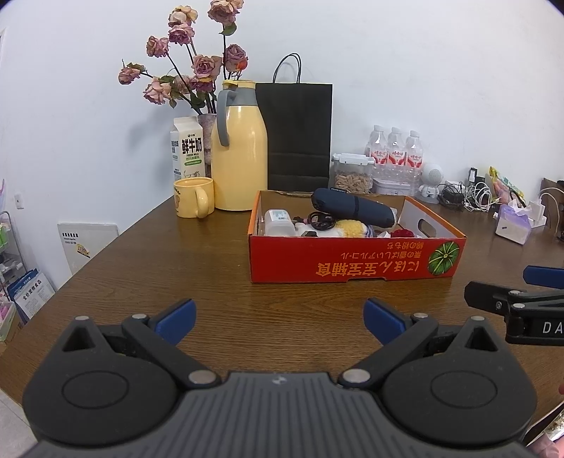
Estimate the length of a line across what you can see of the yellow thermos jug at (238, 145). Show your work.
True span ≈ 13.2 cm
Edge pixels: (211, 145), (267, 145)
Span in pixels = 267 - 211 = 56 px
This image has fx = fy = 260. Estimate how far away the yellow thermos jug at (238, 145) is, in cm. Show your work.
Distance from the camera = focal length × true span / span in pixels = 260 × 13.2 / 56 = 61.3 cm
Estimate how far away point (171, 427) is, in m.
0.04
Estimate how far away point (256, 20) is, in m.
0.63
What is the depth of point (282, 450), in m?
0.04
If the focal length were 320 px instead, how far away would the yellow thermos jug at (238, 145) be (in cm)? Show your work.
Distance from the camera = focal length × true span / span in pixels = 320 × 13.2 / 56 = 75.4 cm
